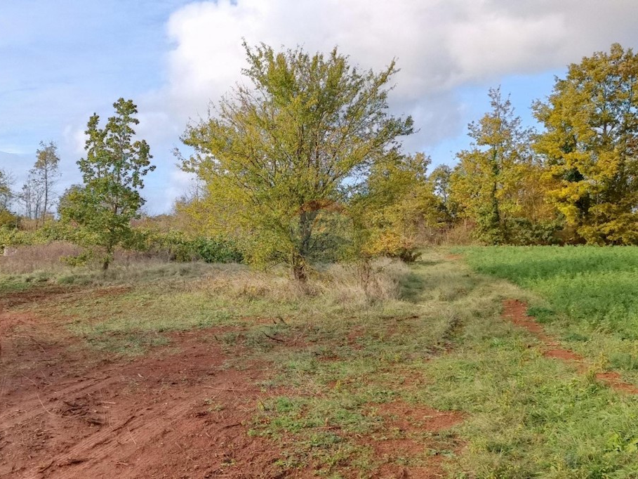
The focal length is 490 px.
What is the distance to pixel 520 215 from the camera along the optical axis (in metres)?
29.9

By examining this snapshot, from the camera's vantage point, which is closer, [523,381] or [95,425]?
[95,425]

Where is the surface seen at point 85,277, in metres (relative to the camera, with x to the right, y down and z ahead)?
(-6.54, 1.07, 13.85)

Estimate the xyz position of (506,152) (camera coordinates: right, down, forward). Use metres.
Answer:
(10.80, -5.04, 28.27)

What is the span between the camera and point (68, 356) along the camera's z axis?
20.9 ft

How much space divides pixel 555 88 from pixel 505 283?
1916 cm

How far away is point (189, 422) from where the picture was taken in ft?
13.6

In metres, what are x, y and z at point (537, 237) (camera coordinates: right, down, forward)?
(12.58, -0.14, 28.26)

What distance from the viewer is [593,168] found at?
24.7 meters

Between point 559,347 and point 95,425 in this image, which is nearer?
point 95,425

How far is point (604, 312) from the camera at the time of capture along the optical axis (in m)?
8.33

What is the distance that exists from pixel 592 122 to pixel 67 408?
28.1m

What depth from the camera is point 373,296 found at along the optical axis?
1034 centimetres

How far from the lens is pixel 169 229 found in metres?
21.7

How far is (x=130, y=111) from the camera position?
46.2 feet

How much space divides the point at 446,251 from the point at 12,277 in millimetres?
18601

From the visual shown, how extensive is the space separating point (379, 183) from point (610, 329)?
17.0 ft

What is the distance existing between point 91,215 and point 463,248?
60.1 ft

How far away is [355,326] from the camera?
8192mm

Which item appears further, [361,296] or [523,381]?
[361,296]

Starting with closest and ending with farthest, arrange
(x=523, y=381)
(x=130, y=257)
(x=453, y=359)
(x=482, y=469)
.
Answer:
(x=482, y=469), (x=523, y=381), (x=453, y=359), (x=130, y=257)

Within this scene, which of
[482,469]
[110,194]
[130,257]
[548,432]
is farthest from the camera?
[130,257]

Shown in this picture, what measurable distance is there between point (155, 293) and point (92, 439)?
8050mm
